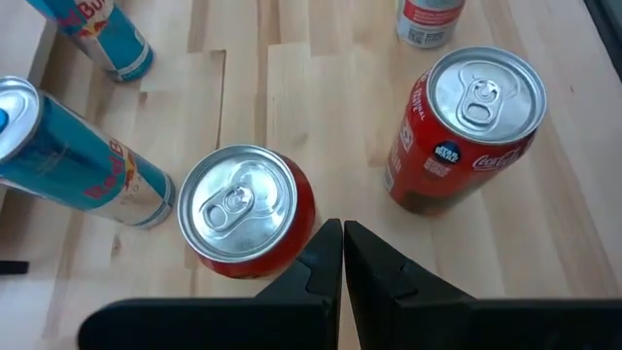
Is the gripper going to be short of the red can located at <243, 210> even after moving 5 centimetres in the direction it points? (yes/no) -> no
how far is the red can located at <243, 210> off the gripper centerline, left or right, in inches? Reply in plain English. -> Measured left/right from the fingertips, the red can located at <243, 210> sits 1.6 inches left.
